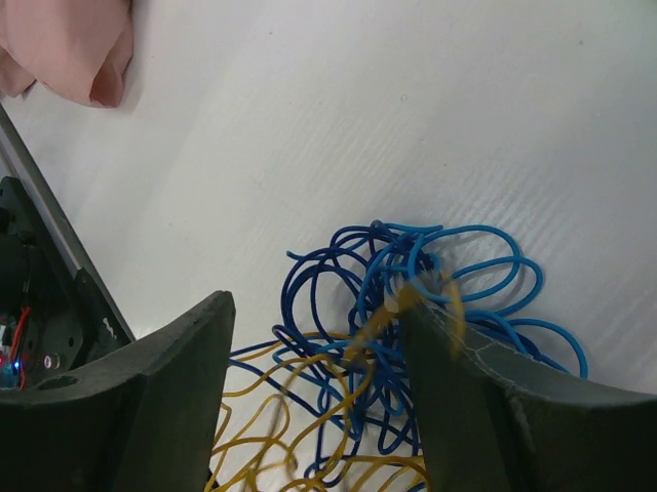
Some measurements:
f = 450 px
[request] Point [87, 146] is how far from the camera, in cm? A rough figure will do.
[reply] Somewhere near 31 centimeters.
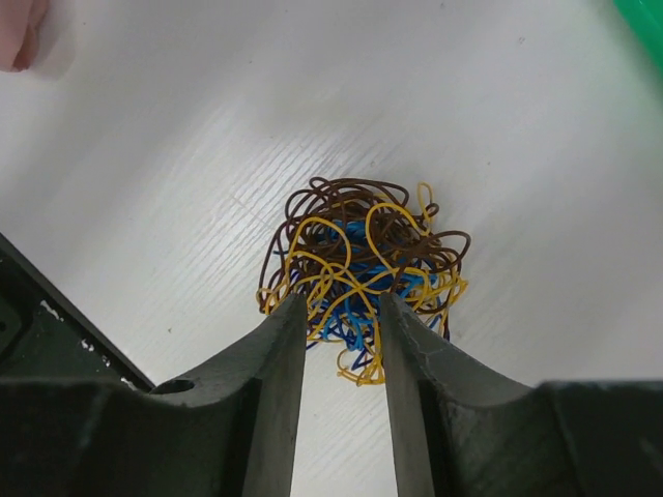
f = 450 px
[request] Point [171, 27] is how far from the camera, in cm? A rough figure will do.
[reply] Somewhere near 25 centimeters.
